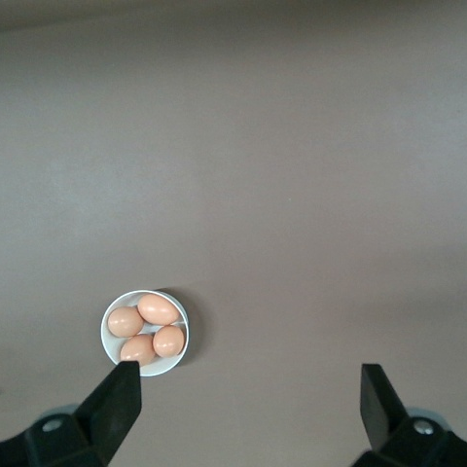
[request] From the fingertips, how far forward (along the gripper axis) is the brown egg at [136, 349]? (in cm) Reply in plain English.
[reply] The forward distance from the fingertips along the tool axis to the brown egg at [136, 349] is 32.5 cm.
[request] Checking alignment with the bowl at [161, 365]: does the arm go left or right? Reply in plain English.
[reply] The bowl at [161, 365] is positioned to the gripper's left.
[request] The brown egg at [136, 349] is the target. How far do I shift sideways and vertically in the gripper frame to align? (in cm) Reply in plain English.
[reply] The alignment correction needed for the brown egg at [136, 349] in the tool frame is 17.6 cm to the left and 13.2 cm down.
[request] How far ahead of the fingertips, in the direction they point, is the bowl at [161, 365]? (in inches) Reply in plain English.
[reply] The bowl at [161, 365] lies ahead of the gripper tips, along the gripper axis, by 13.4 in.
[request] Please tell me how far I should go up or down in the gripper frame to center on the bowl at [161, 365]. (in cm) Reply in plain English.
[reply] For the arm to point straight at the bowl at [161, 365], its up/down shift in the gripper's frame is 16.0 cm down.
